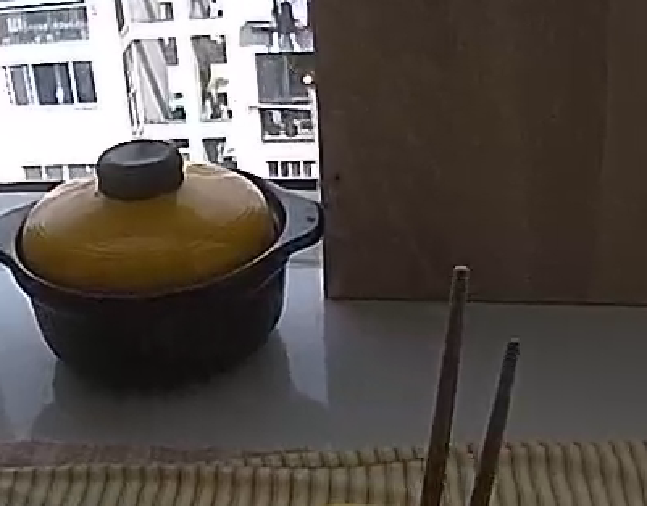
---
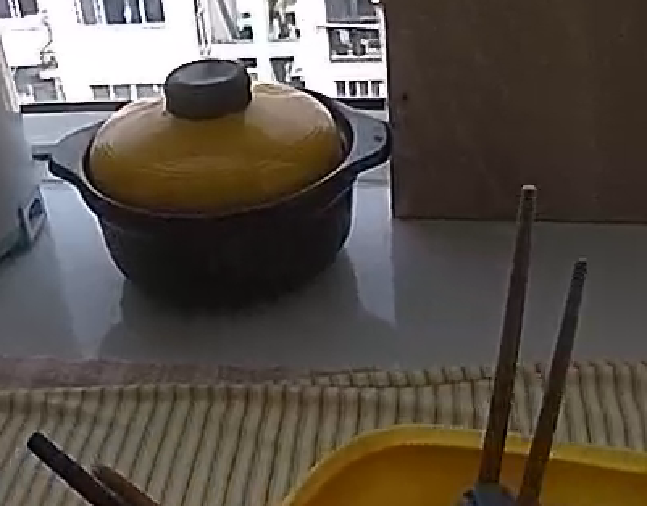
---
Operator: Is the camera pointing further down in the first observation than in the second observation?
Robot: no
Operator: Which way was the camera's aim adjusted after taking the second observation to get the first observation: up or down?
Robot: up
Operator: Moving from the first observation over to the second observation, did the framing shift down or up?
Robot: down
